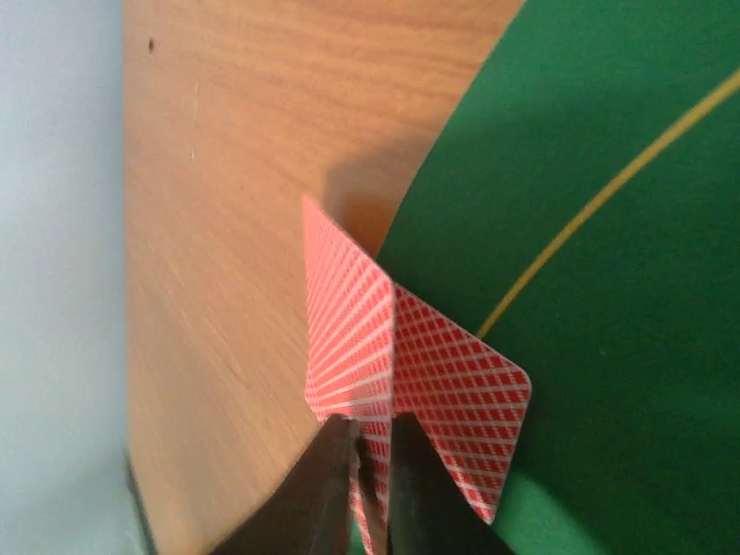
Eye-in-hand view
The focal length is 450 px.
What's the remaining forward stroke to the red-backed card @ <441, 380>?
1.0 cm.
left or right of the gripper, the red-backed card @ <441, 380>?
Right.
